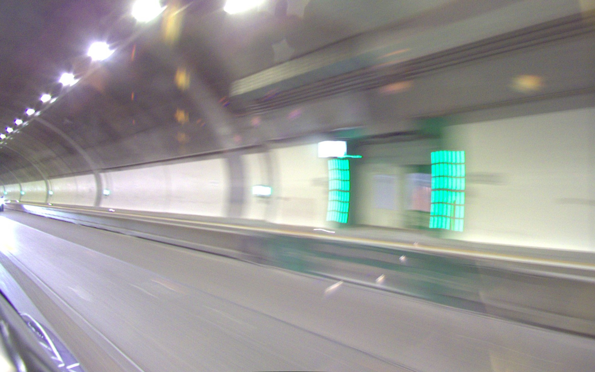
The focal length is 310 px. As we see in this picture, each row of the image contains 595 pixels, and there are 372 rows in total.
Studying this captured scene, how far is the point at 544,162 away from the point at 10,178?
245 ft

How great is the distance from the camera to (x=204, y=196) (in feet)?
55.9

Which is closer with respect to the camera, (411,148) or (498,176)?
(498,176)

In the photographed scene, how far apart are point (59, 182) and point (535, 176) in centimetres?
4485

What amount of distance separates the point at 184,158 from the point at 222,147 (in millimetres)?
3805

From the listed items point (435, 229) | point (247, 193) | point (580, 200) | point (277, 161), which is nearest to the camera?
point (580, 200)

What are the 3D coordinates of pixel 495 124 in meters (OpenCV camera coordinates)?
(4.95, -1.42, 7.53)

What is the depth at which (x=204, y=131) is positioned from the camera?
15.5 meters

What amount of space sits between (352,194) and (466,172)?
12.0ft

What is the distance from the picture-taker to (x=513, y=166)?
294 inches

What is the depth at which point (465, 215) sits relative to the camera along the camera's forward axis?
8030 millimetres

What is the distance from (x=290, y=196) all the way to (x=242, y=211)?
3.49m

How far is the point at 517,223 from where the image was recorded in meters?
7.30

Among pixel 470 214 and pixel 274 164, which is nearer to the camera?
pixel 470 214

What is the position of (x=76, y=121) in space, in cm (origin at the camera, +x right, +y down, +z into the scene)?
(-1569, -443, 2241)

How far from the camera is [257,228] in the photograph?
11.4m

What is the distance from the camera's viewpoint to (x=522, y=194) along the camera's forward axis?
7.33 metres

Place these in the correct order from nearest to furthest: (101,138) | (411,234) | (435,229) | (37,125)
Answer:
(411,234), (435,229), (101,138), (37,125)

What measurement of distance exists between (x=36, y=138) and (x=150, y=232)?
1175 inches

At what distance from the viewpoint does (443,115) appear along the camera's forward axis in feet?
27.0

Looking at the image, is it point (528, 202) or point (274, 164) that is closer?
point (528, 202)

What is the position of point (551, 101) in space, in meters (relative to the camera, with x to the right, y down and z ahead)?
(5.65, -1.76, 6.76)

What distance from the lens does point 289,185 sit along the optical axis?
40.3 feet
